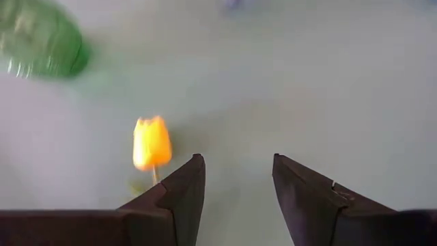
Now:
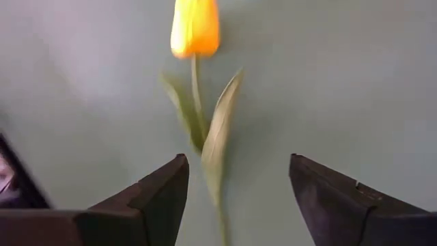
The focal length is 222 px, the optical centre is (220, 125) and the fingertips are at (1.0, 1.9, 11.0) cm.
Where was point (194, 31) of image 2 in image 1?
[151, 151]
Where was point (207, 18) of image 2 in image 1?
[160, 139]
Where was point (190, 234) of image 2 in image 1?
out of view
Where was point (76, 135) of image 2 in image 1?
out of view
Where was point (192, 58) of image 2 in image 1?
[152, 168]
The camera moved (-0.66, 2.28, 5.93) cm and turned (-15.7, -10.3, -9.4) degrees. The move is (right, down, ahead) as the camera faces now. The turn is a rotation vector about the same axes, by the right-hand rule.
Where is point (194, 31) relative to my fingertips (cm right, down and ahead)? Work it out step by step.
Same point in image 1: (151, 151)
Lens distortion: small
Corrected for the turn = (151, 151) rotated by (15.7, 10.3, 9.4) degrees = (194, 82)
Parallax in y = 82 - 31 = 51 px
Pixels from centre = 82 - 125 = -43 px
Depth = (focal length × move down - pixels from centre × move ahead) / parallax = (222 × 2.28 - (-43) × 5.93) / 51 = (506.16 - (-254.99)) / 51 = 761.15 / 51 = 14.9 cm
Right of the camera = (x - centre x) × depth / focal length = (194 - 220) × 14.9 / 222 = -1.7 cm
Down from the camera = (y - centre y) × depth / focal length = (31 - 125) × 14.9 / 222 = -6.3 cm
From the fingertips = (right, down, depth) - fingertips = (-1.7, -6.3, 14.9) - (1.0, 1.9, 11.0) = (-2.7, -8.2, 3.9) cm
Would closing now pinch that exact spot? no
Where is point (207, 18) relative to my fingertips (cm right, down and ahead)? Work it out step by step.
Same point in image 1: (160, 139)
Lens distortion: small
Corrected for the turn = (160, 139) rotated by (15.7, 10.3, 9.4) degrees = (204, 71)
Parallax in y = 71 - 18 = 53 px
Pixels from centre = 71 - 125 = -54 px
Depth = (focal length × move down - pixels from centre × move ahead) / parallax = (222 × 2.28 - (-54) × 5.93) / 53 = (506.16 - (-320.22)) / 53 = 826.38 / 53 = 15.6 cm
Right of the camera = (x - centre x) × depth / focal length = (207 - 220) × 15.6 / 222 = -0.9 cm
Down from the camera = (y - centre y) × depth / focal length = (18 - 125) × 15.6 / 222 = -7.5 cm
From the fingertips = (right, down, depth) - fingertips = (-0.9, -7.5, 15.6) - (1.0, 1.9, 11.0) = (-1.9, -9.4, 4.6) cm
Would closing now pinch that exact spot? no
